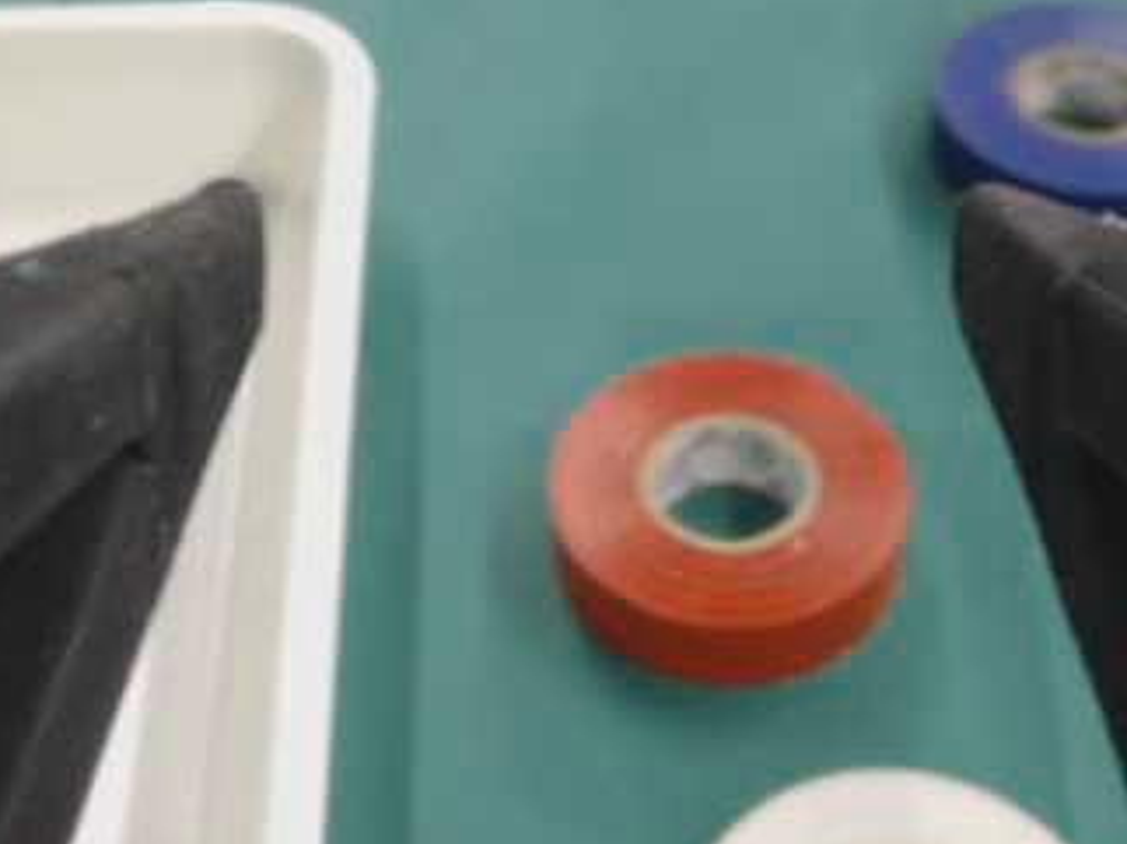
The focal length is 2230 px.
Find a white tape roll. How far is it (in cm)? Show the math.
Location: (855, 831)
Endpoints: (729, 833), (1051, 833)
Size in the image = 1051 - 729 = 322 px
True size ≈ 5.7 cm
Distance from the camera = focal length · true size / size in the image = 2230 · 5.7 / 322 = 39.5 cm
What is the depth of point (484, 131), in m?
0.568
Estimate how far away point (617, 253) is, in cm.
53.4
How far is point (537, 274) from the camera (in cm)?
52.9
